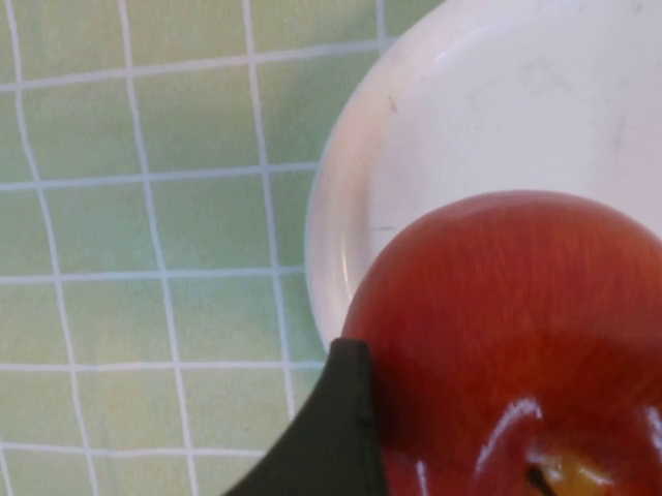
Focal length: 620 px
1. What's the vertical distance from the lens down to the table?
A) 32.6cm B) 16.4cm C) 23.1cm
C
